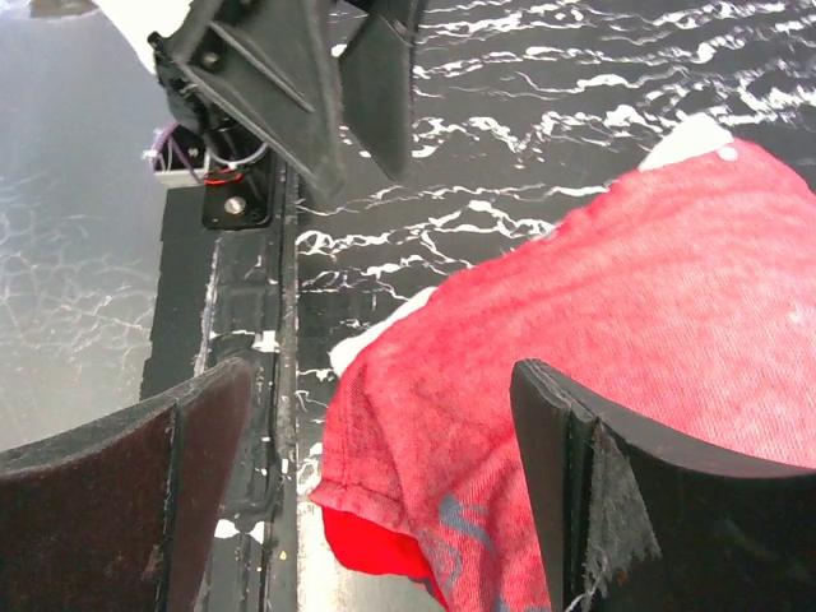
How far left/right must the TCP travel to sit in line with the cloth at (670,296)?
13.4 cm right
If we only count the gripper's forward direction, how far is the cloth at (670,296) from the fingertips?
7.3 cm
